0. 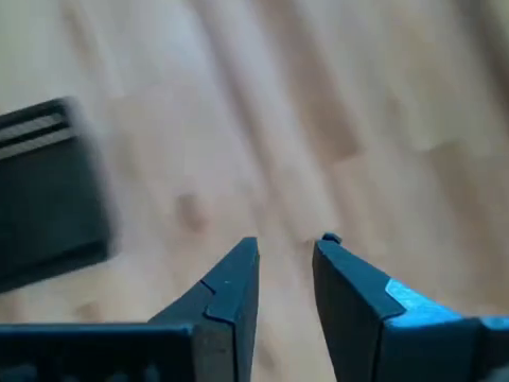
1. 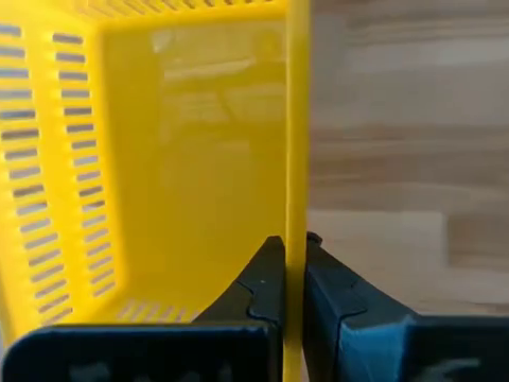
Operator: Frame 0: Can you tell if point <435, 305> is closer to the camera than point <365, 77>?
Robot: yes
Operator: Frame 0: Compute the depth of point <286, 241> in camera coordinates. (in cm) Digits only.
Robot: 27.8
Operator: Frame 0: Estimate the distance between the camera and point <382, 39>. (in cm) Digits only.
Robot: 28.8
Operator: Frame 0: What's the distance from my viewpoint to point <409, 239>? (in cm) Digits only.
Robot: 28.1
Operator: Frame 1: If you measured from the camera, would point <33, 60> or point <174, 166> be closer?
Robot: point <33, 60>
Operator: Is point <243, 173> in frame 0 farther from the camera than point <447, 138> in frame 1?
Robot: yes
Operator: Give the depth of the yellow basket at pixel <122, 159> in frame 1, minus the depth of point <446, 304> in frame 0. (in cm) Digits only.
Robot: -7.8
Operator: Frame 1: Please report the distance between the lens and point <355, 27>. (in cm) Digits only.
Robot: 22.2
